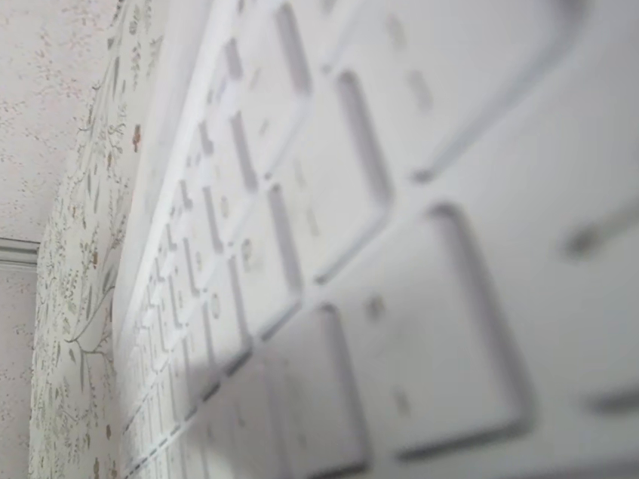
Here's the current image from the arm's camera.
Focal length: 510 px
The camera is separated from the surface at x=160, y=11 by 0.285 meters.
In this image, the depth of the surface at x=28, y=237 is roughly 0.729 meters.
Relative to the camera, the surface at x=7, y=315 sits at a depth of 0.697 meters.
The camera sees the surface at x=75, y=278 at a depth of 0.425 meters.
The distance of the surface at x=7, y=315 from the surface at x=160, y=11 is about 0.617 meters.
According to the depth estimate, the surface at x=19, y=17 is 0.410 meters from the camera.
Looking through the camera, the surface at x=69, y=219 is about 0.482 meters away.
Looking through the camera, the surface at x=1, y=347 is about 0.674 meters away.
